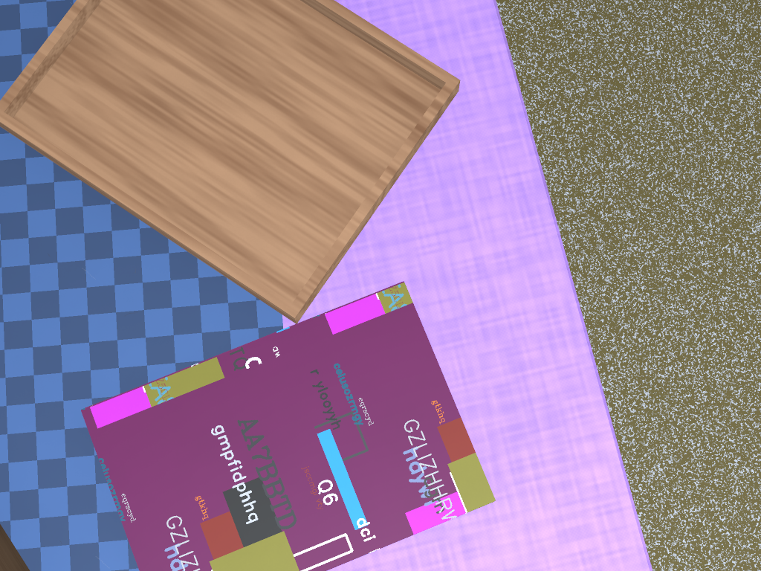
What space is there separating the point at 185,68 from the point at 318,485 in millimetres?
266

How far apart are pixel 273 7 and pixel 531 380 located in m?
0.276

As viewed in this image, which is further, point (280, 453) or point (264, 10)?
point (264, 10)

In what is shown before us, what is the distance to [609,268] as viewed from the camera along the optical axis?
171.6 cm

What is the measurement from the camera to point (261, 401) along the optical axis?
837mm

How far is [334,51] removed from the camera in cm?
88.7

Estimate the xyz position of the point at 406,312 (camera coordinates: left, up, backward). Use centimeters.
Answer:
(-1.5, -1.6, -84.7)

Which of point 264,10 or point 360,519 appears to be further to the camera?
point 264,10

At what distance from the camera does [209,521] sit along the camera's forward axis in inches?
32.39

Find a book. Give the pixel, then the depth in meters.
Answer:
[291, 447], 0.831 meters

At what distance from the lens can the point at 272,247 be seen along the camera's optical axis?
861 millimetres

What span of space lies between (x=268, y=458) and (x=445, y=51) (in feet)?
0.884

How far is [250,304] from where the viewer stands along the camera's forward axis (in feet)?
2.814

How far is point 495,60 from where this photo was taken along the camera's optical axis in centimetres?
88.9

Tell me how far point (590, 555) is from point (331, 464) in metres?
0.156

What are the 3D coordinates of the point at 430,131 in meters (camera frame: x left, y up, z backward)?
(-0.030, 0.093, -0.880)

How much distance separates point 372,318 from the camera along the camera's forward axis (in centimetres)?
84.7
